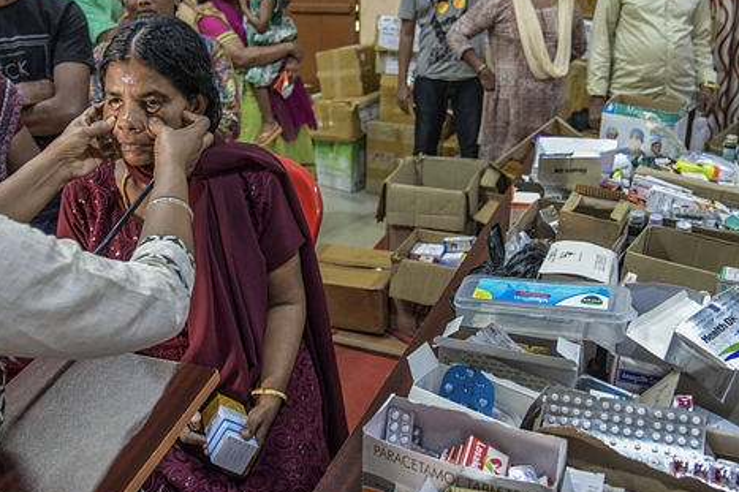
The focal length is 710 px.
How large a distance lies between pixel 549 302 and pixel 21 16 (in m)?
2.03

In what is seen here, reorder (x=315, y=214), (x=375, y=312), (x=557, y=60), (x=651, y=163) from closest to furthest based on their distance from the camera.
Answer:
(x=315, y=214) < (x=651, y=163) < (x=375, y=312) < (x=557, y=60)

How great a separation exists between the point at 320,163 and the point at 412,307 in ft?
8.46

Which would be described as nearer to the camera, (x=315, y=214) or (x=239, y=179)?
(x=239, y=179)

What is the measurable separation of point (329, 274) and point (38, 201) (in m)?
1.86

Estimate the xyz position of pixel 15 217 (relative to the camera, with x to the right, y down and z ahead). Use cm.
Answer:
(-69, -6, 137)

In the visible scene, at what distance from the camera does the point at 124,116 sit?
154cm

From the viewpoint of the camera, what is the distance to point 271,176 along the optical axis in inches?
66.0

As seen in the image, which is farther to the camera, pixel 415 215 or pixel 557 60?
pixel 557 60

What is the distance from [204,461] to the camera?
1526mm

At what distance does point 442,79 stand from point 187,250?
11.1 ft

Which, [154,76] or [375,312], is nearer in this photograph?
[154,76]

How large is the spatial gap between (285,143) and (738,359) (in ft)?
10.00

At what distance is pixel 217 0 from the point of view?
3794 mm

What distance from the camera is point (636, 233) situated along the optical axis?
185 centimetres

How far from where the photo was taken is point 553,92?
12.6 feet

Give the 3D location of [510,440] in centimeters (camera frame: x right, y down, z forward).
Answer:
(20, 28, 104)

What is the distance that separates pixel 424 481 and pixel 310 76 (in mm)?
6560

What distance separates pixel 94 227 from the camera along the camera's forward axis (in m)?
1.67

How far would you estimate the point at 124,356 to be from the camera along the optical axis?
4.24 feet

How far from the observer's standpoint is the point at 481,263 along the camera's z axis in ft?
5.97

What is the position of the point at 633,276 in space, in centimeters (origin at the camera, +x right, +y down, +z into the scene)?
(58, 7, 158)

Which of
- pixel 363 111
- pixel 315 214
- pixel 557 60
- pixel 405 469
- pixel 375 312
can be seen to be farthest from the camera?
pixel 363 111
